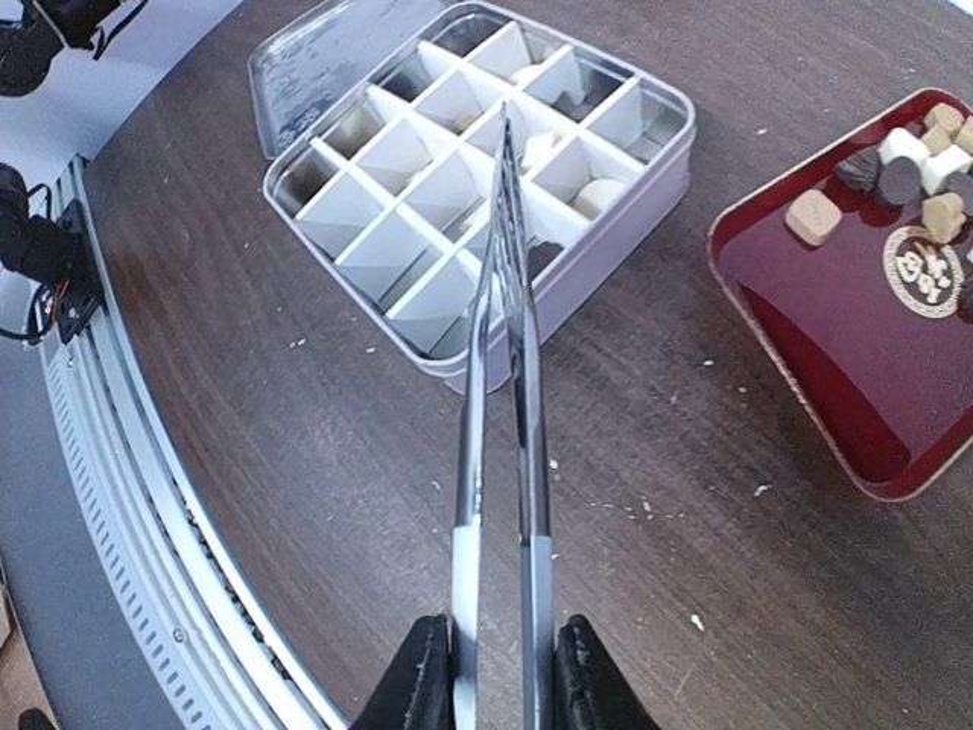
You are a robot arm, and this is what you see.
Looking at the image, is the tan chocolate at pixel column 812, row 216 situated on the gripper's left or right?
right
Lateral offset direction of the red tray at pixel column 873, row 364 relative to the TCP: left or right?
right
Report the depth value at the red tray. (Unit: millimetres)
212 mm
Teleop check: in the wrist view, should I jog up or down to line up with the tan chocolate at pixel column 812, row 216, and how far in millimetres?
up by 65 mm
